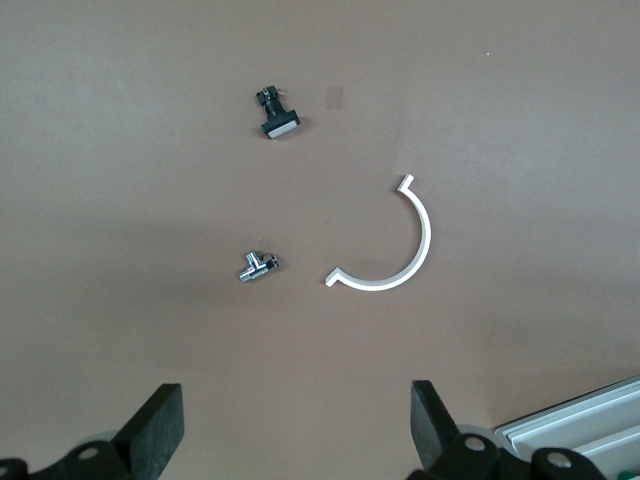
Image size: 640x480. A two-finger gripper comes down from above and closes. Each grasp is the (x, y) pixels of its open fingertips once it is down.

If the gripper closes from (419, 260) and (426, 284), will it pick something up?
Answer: No

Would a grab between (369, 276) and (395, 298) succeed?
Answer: No

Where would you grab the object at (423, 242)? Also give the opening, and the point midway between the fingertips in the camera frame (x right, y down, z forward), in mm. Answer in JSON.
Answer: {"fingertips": [[404, 258], [421, 271]], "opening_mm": 31, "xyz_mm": [130, 30, 563]}

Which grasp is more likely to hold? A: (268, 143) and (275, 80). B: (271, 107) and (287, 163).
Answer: A

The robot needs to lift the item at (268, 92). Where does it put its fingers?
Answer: [[273, 142], [276, 82]]

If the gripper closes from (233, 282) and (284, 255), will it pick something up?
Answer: Yes

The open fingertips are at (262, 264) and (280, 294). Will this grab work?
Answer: No

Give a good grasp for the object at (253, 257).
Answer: [[248, 244], [264, 281]]

